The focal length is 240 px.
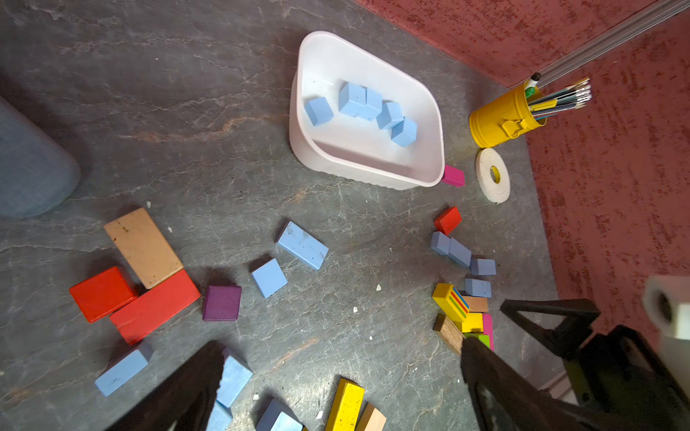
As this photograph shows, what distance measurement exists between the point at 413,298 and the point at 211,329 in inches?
11.16

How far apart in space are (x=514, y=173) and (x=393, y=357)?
0.57 meters

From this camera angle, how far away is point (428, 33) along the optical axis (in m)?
0.55

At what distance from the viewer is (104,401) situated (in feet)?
0.64

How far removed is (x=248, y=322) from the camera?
10.22 inches

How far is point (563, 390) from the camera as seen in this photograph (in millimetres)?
561

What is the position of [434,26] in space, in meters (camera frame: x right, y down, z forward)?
(0.201, -0.383, 0.527)

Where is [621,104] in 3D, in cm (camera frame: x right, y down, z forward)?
(67.5, -24.7, 58.5)

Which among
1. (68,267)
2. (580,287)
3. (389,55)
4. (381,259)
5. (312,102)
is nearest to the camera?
(68,267)

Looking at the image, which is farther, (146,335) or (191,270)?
(191,270)

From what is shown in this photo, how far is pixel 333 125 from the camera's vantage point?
1.185 ft

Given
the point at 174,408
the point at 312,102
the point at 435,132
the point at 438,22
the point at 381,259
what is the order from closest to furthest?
the point at 174,408 → the point at 312,102 → the point at 381,259 → the point at 435,132 → the point at 438,22

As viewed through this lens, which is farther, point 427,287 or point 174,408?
point 427,287

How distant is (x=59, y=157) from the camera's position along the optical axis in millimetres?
185

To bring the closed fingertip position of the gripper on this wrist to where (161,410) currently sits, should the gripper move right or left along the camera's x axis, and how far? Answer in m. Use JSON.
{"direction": "left", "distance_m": 0.048}

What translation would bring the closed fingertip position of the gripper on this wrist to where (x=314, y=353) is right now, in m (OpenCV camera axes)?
(-0.033, 0.106, 0.194)

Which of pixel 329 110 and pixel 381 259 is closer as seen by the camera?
pixel 329 110

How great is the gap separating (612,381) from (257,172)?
392 millimetres

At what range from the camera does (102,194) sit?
0.715ft

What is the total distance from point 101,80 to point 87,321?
207 mm

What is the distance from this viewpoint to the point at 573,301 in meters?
0.25

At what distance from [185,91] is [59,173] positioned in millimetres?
136

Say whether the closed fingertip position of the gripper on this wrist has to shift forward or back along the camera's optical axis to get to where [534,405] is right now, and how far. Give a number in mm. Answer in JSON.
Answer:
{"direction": "back", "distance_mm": 32}

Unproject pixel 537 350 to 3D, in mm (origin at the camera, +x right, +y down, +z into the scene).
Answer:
(436, 286, 541)

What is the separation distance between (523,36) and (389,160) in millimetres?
494

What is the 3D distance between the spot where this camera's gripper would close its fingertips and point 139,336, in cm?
20.6

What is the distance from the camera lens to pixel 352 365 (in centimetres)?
31.1
